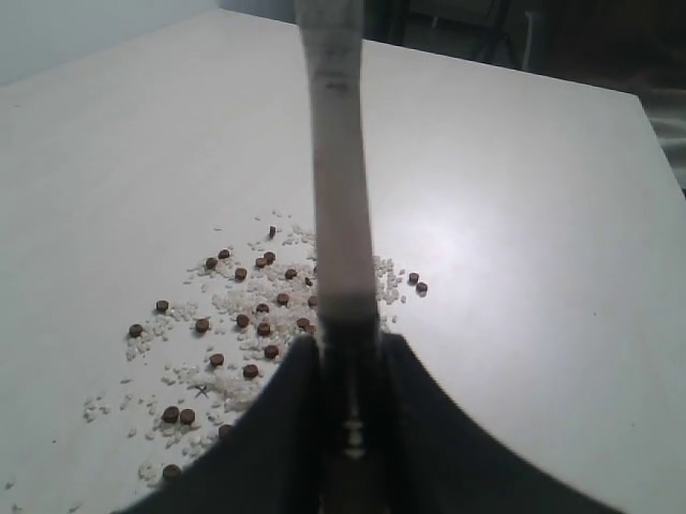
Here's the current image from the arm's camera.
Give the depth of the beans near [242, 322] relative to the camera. 12.1 inches
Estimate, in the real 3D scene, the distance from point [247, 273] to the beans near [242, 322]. 1.9 inches
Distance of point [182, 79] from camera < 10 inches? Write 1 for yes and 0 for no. 0
